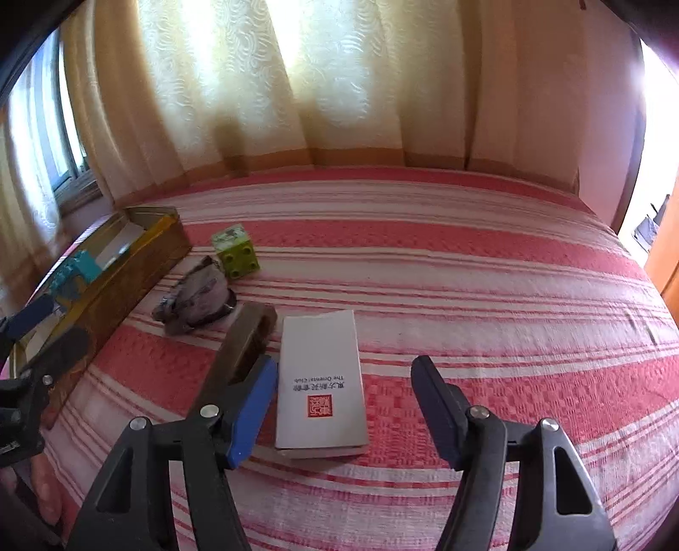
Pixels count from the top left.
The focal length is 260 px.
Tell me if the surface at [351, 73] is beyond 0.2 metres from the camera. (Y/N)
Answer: Y
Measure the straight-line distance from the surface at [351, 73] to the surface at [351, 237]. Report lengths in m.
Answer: 0.258
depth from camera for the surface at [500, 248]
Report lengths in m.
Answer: 0.219
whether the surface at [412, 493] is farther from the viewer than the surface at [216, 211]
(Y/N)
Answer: N
